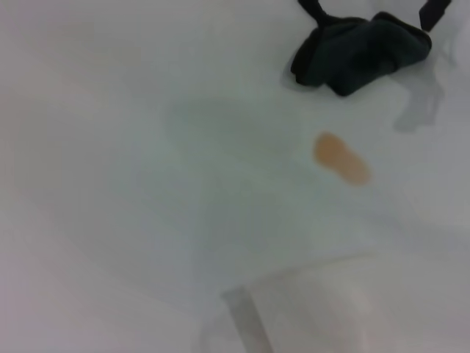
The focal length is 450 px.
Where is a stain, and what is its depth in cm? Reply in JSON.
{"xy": [333, 154], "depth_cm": 34.2}
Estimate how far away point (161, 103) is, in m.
0.339
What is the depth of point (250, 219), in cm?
30.2
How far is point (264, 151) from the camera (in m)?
0.333
